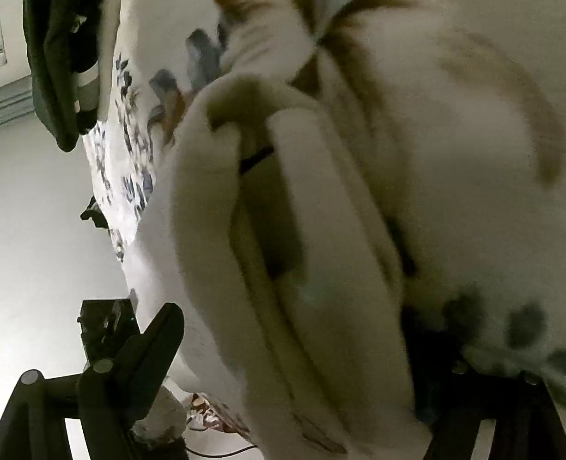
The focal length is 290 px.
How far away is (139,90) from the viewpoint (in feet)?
0.827

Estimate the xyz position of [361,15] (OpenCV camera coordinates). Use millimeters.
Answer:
(24, -66, 66)

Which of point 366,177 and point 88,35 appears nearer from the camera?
point 366,177

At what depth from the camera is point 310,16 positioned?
0.268ft

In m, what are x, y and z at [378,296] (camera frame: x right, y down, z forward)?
(0.027, 0.019, 0.076)

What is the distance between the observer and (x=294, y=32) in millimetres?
92

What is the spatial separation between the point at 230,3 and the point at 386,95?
106 mm

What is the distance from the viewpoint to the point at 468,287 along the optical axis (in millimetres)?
72

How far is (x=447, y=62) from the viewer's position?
2.11 inches

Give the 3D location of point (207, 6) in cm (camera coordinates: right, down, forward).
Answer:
(-4.5, -13.5, 12.7)

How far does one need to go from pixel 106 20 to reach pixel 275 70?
362mm

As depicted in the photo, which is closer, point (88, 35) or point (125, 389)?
point (125, 389)

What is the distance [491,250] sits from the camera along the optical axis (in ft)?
0.205

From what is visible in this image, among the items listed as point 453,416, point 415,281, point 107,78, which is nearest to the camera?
point 453,416

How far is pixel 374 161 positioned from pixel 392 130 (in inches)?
0.48

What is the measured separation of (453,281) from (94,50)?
504 millimetres

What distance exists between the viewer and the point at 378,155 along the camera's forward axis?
0.082 meters

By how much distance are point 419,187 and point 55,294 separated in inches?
95.34

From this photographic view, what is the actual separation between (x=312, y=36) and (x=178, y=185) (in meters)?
0.071

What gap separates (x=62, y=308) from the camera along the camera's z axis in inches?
64.53

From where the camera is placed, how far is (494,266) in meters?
0.063

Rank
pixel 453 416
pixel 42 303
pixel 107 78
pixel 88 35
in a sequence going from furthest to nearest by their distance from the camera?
pixel 42 303
pixel 107 78
pixel 88 35
pixel 453 416

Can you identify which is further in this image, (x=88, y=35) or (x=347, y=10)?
(x=88, y=35)
